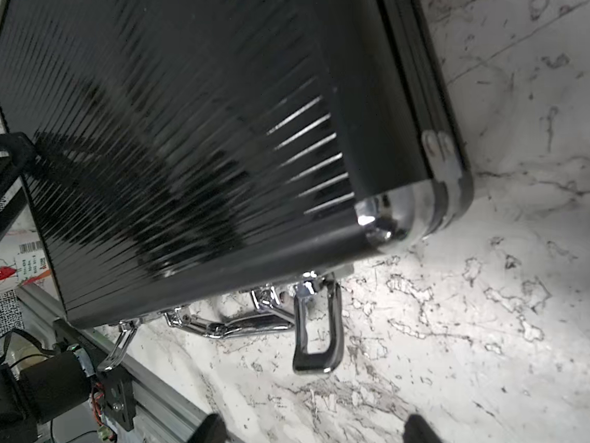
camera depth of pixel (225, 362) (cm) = 26.6
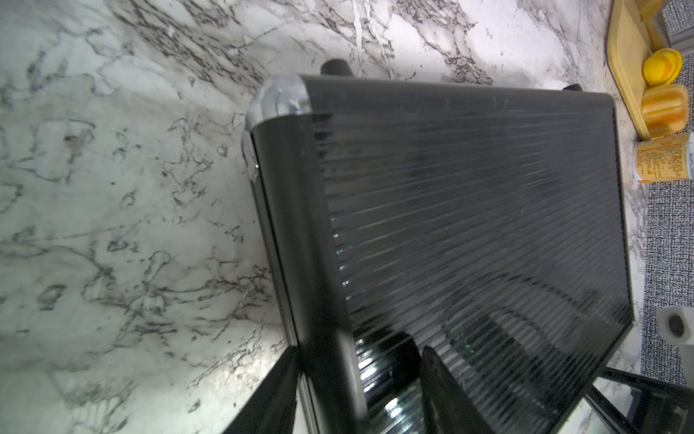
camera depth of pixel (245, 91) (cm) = 11.5
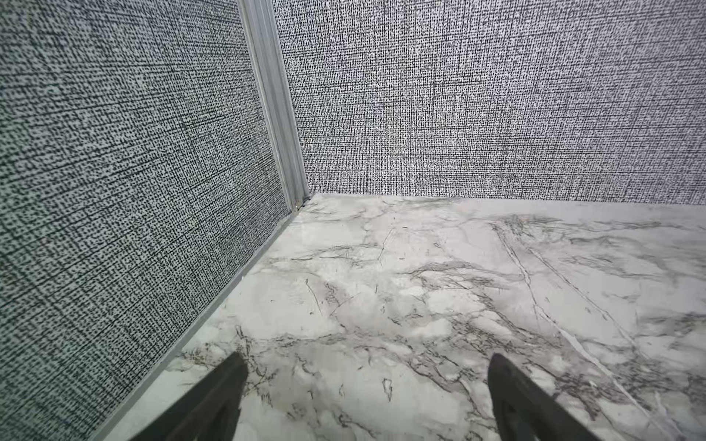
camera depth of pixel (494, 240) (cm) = 33.7
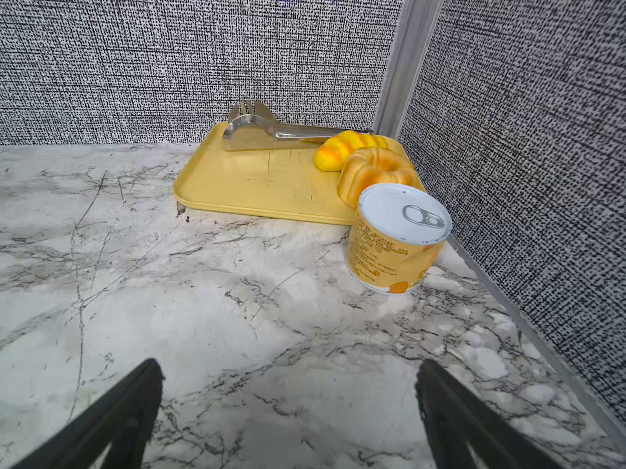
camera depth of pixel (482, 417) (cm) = 7.1
